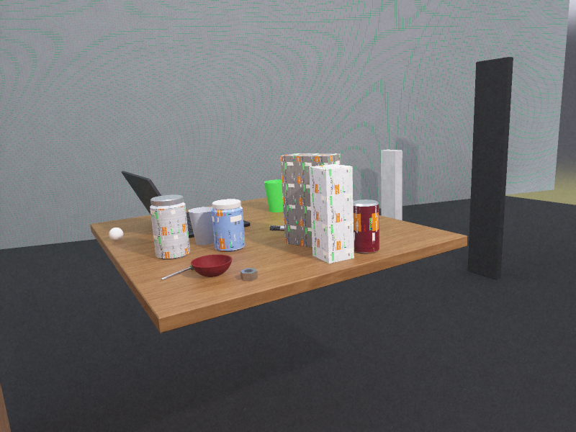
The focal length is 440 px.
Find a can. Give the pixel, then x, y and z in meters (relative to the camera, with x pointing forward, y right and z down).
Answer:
[366, 226], at (1.035, 0.184, 0.025)

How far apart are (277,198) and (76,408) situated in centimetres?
110.6

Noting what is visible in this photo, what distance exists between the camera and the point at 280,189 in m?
1.549

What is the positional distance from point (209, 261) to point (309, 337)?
4.063 feet

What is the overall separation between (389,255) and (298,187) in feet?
0.923

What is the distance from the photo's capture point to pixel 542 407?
153.6 cm

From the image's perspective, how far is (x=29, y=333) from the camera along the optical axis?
7.541 ft

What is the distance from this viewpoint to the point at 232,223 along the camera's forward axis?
1109 millimetres

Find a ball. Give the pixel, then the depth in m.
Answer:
(116, 234), 1.275 m

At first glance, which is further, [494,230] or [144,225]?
[494,230]

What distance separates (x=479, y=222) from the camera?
2.725 metres

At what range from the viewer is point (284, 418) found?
1.546m

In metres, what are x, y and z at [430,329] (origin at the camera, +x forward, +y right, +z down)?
(2.123, 0.688, 0.549)

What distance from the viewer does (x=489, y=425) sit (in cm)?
146.2

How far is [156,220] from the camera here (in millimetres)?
1066

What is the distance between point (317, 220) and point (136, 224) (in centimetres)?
76.2

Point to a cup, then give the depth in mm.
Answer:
(274, 195), 1554 mm

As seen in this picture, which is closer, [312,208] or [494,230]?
[312,208]

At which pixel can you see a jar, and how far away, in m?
(170,227), 1.066 m

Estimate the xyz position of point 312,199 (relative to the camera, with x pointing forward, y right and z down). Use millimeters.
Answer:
(1020, 58, -38)

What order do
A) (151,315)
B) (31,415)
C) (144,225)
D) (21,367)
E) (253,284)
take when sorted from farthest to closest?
(21,367), (31,415), (144,225), (253,284), (151,315)
